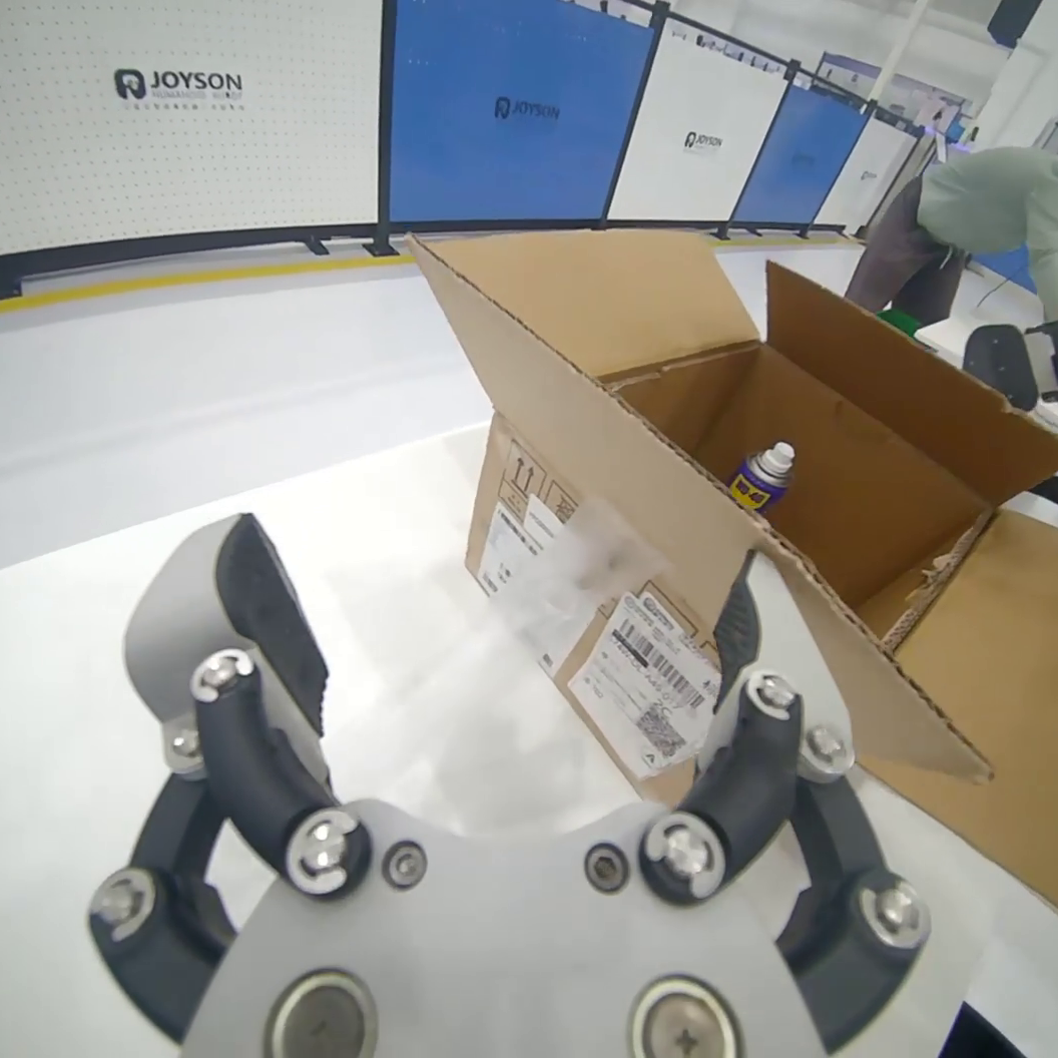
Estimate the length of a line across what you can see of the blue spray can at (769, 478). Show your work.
Actual span ~ 4.1 cm
Edges: (748, 458), (784, 493)
Span in pixels = sqrt((784 - 748)**2 + (493 - 458)**2) = 50 px
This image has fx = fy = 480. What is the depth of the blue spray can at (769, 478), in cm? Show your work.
Depth = focal length * actual span / span in pixels = 480 * 4.1 / 50 = 39.4 cm
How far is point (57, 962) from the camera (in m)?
0.207
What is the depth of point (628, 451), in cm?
17.4
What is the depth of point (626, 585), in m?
0.246
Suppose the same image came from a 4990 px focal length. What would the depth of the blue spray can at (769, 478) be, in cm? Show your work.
Depth = focal length * actual span / span in pixels = 4990 * 4.1 / 50 = 409.2 cm
